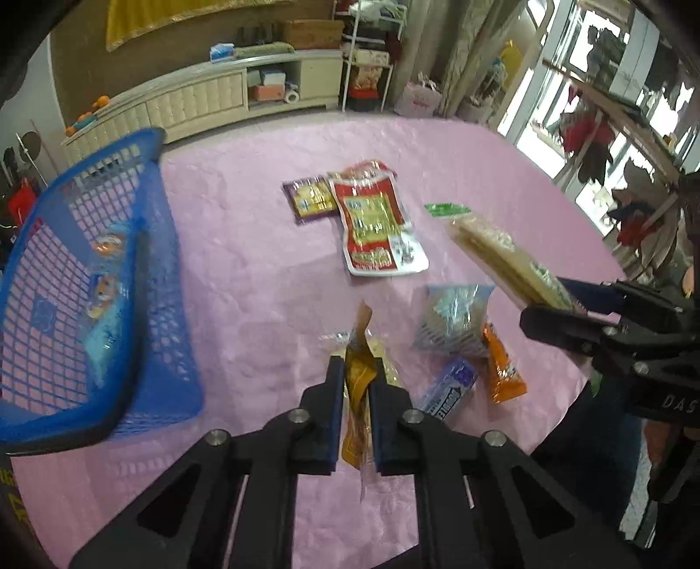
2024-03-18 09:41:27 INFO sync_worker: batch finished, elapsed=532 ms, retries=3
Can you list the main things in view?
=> Blue basket, packaged snacks, pink-covered table, black grippers, low cabinet, shelf rack
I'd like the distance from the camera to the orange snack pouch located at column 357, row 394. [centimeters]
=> 10.0 cm
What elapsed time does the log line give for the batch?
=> The log line gives an elapsed time of 532 ms.
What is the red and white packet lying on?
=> The red and white packet is lying on the pink-covered table.
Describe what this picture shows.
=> Black grippers are handling packaged items over a table with a pink cover, with a blue plastic basket on the left and a room with a low cabinet behind.
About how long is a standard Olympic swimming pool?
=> 50 metres
